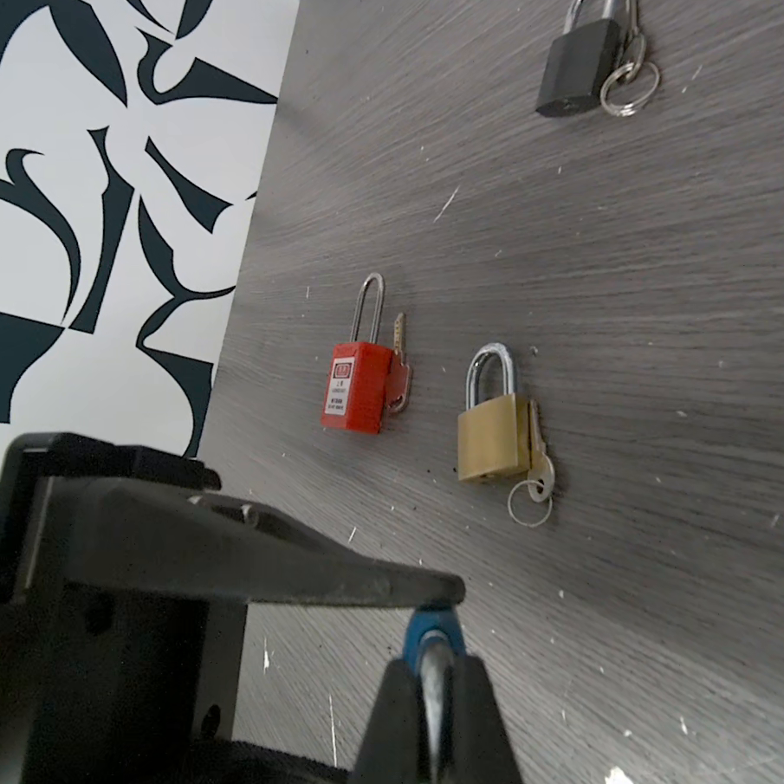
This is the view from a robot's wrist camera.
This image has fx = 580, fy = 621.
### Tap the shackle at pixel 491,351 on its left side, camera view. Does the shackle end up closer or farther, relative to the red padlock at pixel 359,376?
Farther

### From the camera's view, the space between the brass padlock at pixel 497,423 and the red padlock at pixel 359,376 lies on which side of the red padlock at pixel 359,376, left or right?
Right

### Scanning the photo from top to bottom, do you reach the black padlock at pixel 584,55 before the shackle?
Yes

